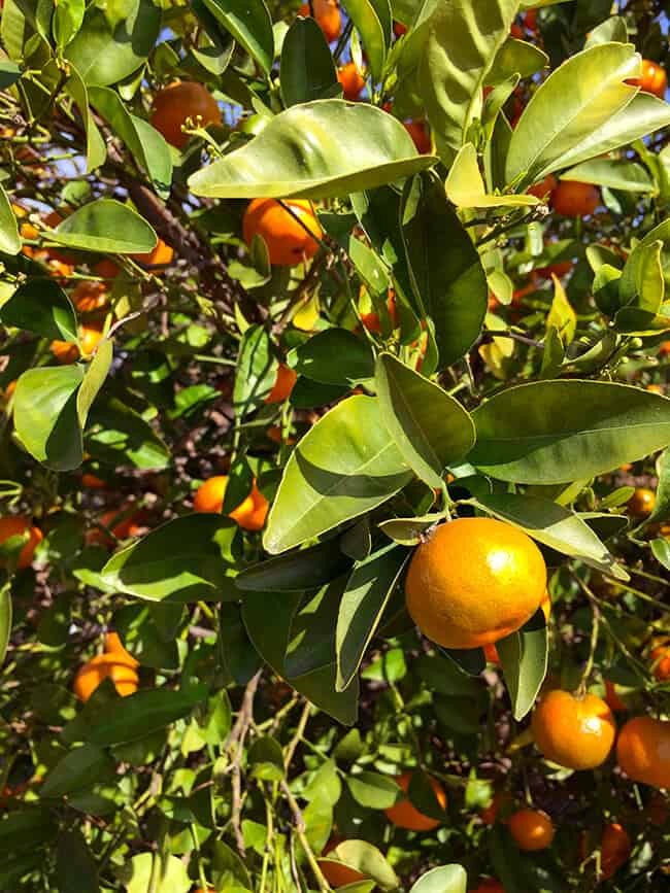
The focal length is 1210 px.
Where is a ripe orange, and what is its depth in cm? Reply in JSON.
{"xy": [474, 582], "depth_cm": 52.1}
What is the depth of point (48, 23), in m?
0.651
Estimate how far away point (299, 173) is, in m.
0.481
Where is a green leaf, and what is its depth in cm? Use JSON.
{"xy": [314, 155], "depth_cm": 48.6}
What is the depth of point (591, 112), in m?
0.555
